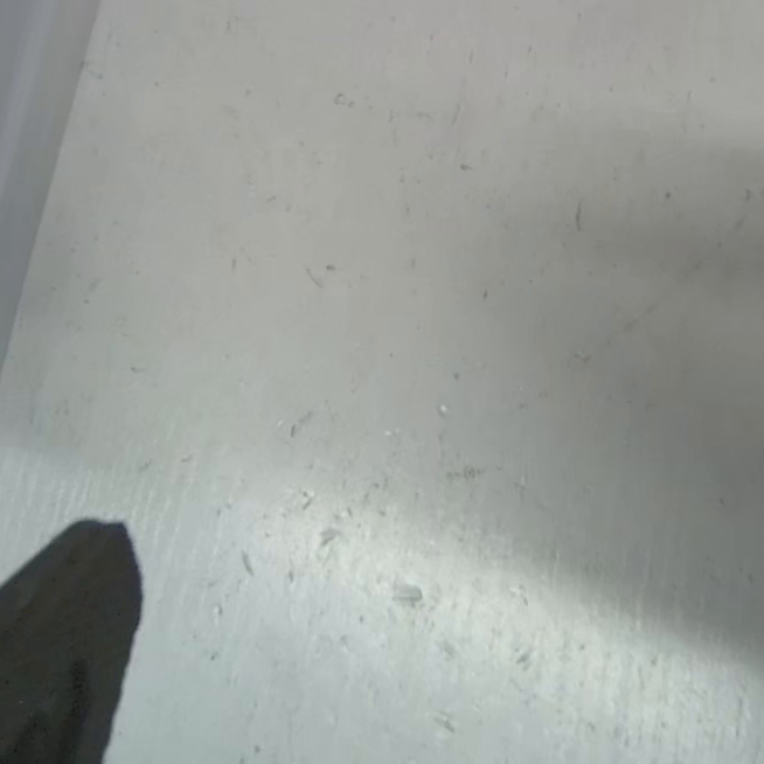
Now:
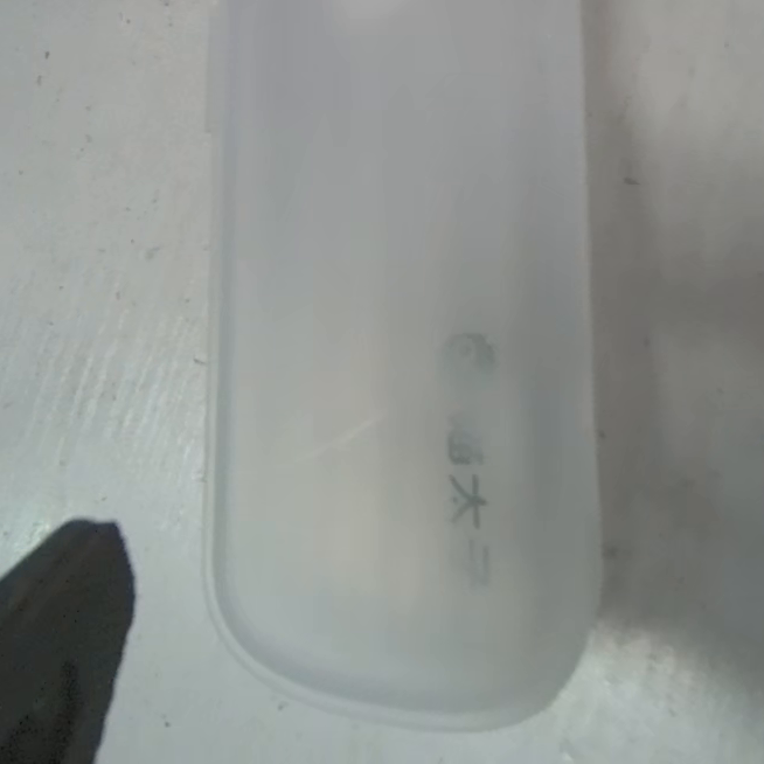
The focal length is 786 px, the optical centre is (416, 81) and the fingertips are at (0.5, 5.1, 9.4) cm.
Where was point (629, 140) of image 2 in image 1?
[462, 135]
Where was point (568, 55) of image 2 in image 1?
[413, 75]
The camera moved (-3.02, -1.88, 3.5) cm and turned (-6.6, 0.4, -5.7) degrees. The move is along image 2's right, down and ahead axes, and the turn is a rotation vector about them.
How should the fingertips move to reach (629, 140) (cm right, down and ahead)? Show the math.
Match in image 1: (462, 135)
Lens distortion: small
Without the rotation = (462, 135) rotated by (6.6, -0.4, 5.7) degrees = (455, 49)
Parallax in x = 455 - 629 = -174 px
Pixels from centre = 455 - 416 = 39 px
Depth = (focal length · move right - pixels from centre · move ahead) / parallax = (786 · (-3.02) - 39 · 3.5) / (-174) = (-2373.72 - 136.5) / (-174) = -2510.22 / (-174) = 14.4 cm
Right of the camera = (x - centre x) · depth / focal length = (629 - 416) · 14.4 / 786 = 3.9 cm
Down from the camera = (y - centre y) · depth / focal length = (140 - 81) · 14.4 / 786 = 1.1 cm
Offset = (right, down, depth) - fingertips = (3.9, 1.1, 14.4) - (0.5, 5.1, 9.4) = (3.4, -4.0, 5.0) cm
Is that point where the fingertips would close? no
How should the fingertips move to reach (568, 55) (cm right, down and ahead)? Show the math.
Match in image 1: (413, 75)
Lens distortion: small
Without the rotation = (413, 75) rotated by (6.6, -0.4, 5.7) degrees = (413, -16)
Parallax in x = 413 - 568 = -155 px
Pixels from centre = 413 - 416 = -3 px
Depth = (focal length · move right - pixels from centre · move ahead) / parallax = (786 · (-3.02) - (-3) · 3.5) / (-155) = (-2373.72 - (-10.5)) / (-155) = -2363.22 / (-155) = 15.2 cm
Right of the camera = (x - centre x) · depth / focal length = (568 - 416) · 15.2 / 786 = 2.9 cm
Down from the camera = (y - centre y) · depth / focal length = (55 - 81) · 15.2 / 786 = -0.5 cm
Offset = (right, down, depth) - fingertips = (2.9, -0.5, 15.2) - (0.5, 5.1, 9.4) = (2.4, -5.6, 5.8) cm
Is that point where the fingertips would close? no
